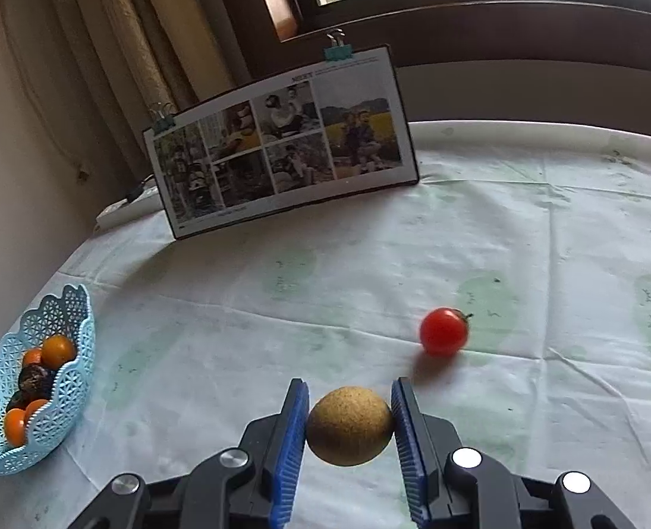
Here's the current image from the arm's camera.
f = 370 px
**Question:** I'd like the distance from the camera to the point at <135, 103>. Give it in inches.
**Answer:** 30.3 inches

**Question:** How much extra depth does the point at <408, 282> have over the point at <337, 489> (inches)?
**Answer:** 3.8 inches

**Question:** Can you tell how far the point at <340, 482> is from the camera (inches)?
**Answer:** 6.0 inches

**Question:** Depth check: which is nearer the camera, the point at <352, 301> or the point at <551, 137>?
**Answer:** the point at <352, 301>

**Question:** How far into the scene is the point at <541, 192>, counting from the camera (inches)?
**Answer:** 10.8 inches

